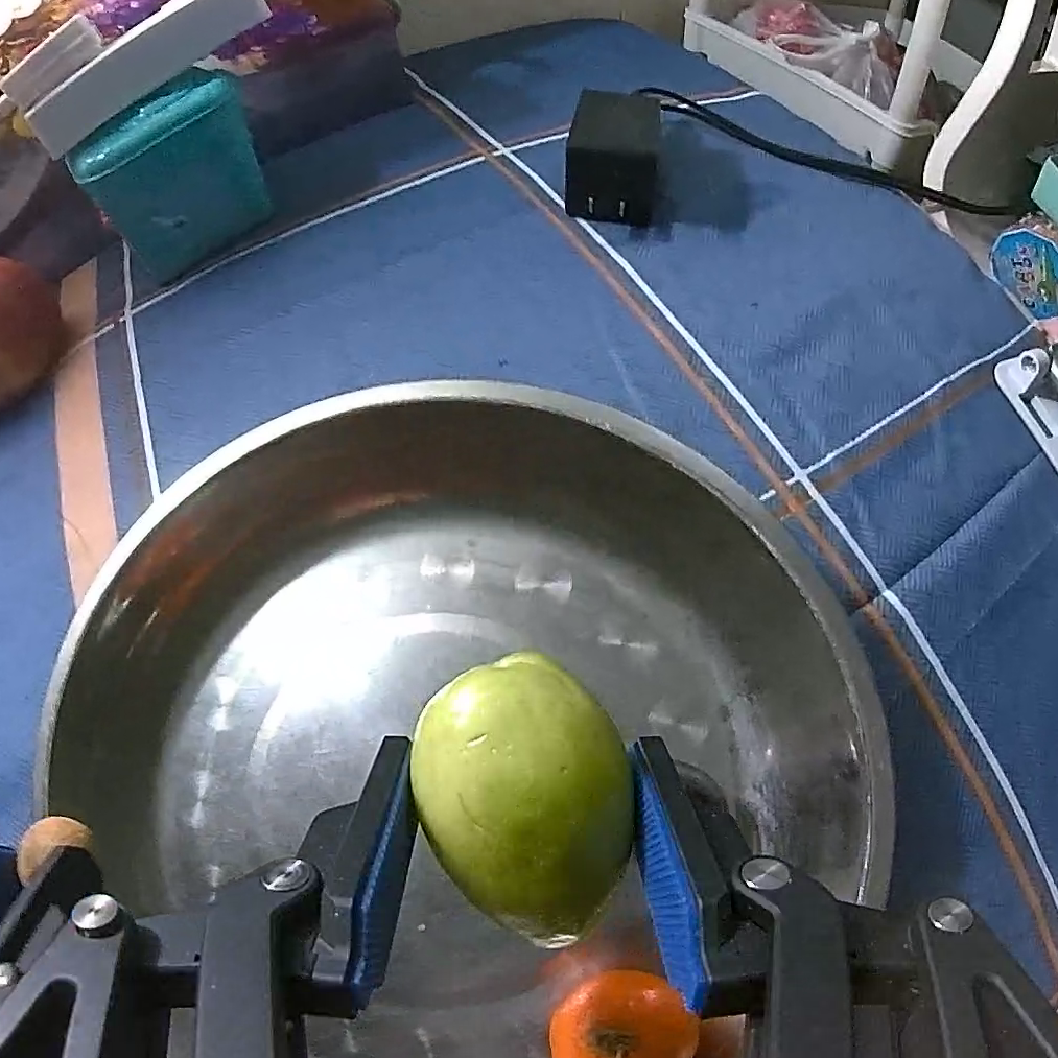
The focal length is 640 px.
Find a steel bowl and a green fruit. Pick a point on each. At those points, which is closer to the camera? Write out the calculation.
Steel bowl: at (376, 544), depth ≈ 19.5 cm
Green fruit: at (521, 784), depth ≈ 9.5 cm
Comparison: 9.5 < 19.5
Closer: green fruit
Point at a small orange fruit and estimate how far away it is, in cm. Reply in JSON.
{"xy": [620, 1039], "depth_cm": 11.8}
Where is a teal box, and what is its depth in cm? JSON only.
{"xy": [173, 171], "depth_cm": 20.6}
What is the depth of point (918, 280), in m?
0.230
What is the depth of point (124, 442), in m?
0.218
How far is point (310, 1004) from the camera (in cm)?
6.3
